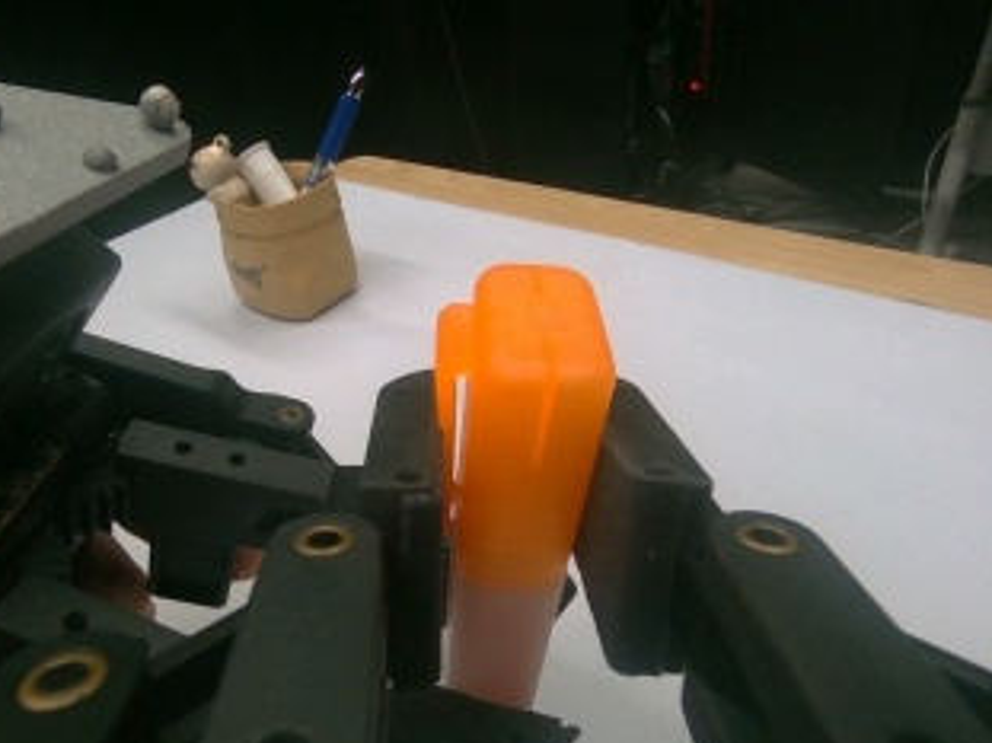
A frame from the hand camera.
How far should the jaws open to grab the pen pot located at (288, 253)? 7.6 cm.
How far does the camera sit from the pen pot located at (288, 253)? 40.4 cm.
